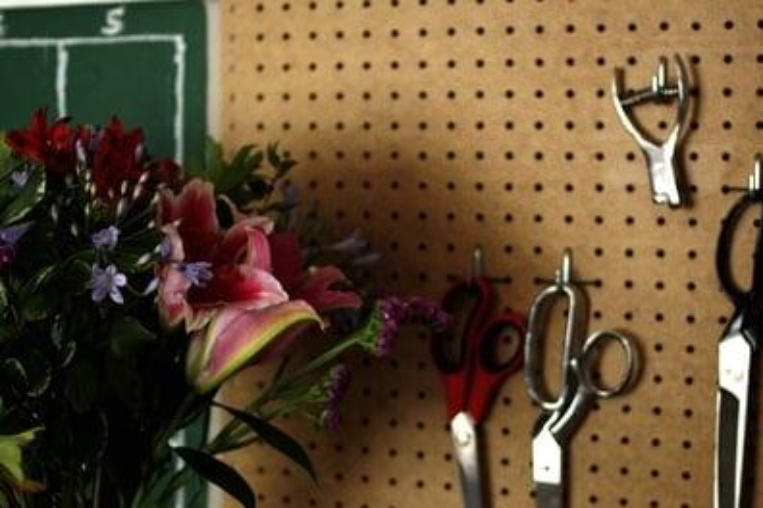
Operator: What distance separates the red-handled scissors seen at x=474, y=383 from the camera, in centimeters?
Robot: 162.6 cm.
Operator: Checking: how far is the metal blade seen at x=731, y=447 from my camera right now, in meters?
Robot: 1.556 m.
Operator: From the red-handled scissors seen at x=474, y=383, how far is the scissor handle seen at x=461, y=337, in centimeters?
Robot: 4.0 cm.
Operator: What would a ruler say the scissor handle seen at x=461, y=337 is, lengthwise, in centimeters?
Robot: 10.7 cm.
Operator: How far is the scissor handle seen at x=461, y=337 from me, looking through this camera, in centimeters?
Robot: 164.2 cm.
